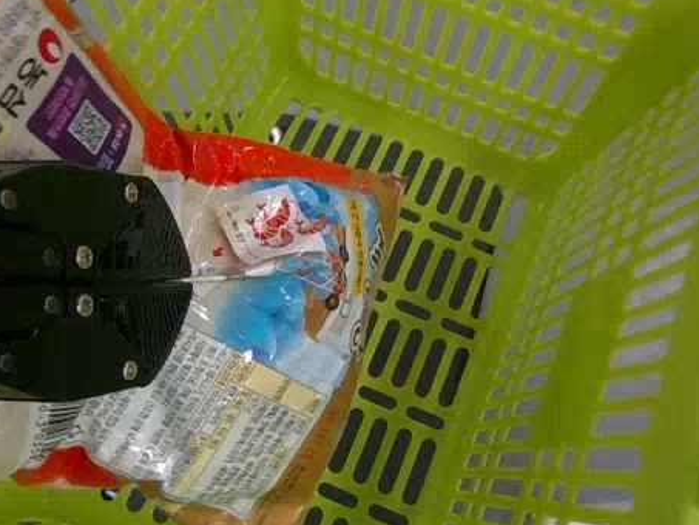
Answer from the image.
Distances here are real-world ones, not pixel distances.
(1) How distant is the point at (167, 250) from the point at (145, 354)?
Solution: About 2.7 centimetres
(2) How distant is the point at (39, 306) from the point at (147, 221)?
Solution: About 3.8 centimetres
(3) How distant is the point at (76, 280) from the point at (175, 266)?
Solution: About 3.4 centimetres
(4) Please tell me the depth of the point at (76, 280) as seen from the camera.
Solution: About 13.0 centimetres
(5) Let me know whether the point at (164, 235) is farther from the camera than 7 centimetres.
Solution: Yes
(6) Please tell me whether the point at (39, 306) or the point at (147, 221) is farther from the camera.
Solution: The point at (147, 221)
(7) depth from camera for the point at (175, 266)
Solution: About 16.3 centimetres
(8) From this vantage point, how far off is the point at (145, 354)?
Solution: About 15.1 centimetres
